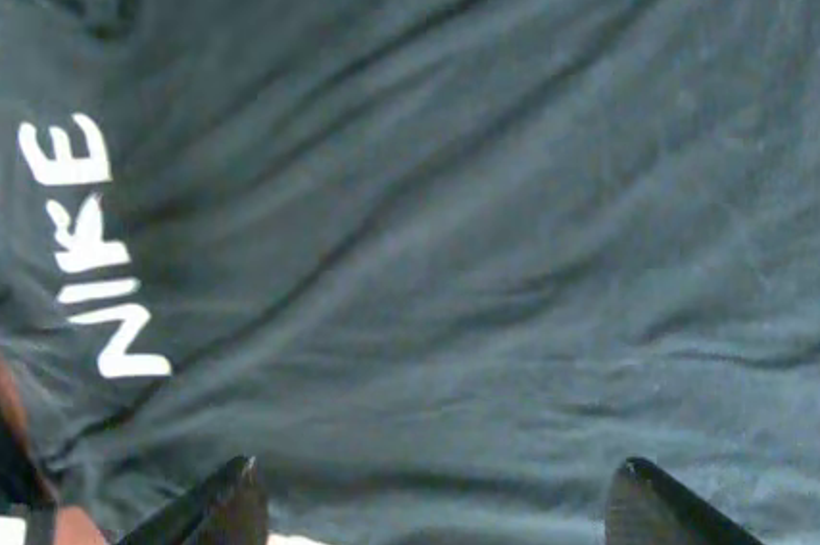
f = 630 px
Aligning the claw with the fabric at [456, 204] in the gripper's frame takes 0.9 centimetres to the right and 4.2 centimetres down.
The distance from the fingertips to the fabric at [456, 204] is 25.0 centimetres.
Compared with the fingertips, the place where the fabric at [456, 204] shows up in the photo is higher.
